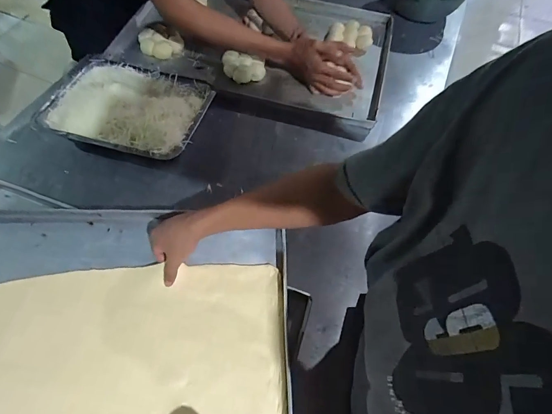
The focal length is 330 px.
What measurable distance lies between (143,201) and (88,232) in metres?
0.11

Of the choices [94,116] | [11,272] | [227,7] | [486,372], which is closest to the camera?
[486,372]

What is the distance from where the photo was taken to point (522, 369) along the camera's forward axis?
0.740ft

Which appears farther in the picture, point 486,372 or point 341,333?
point 341,333

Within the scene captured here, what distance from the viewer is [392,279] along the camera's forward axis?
1.300ft

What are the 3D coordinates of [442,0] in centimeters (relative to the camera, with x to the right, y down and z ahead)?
(45.6, -56.9, 88.3)

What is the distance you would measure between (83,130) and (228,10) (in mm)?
562

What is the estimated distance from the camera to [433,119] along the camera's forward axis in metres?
0.31

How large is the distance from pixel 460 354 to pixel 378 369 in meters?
0.11

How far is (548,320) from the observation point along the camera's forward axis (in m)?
0.21

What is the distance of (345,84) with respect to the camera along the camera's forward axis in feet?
2.58

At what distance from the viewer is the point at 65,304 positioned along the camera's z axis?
520mm

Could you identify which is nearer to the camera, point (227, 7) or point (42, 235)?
point (42, 235)

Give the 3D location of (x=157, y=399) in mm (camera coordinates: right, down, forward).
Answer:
(-173, 279, 495)

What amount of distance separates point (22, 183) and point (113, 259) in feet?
0.98

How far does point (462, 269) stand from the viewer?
0.951ft

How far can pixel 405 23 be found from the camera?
3.183 ft

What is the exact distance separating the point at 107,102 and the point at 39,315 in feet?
1.36

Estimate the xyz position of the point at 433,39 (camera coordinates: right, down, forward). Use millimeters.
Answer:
(482, -512, 988)

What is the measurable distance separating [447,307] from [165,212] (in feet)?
1.52

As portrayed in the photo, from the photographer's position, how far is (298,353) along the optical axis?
0.54 m

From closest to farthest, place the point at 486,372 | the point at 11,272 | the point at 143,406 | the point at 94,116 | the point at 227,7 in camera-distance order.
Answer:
the point at 486,372 → the point at 143,406 → the point at 11,272 → the point at 94,116 → the point at 227,7
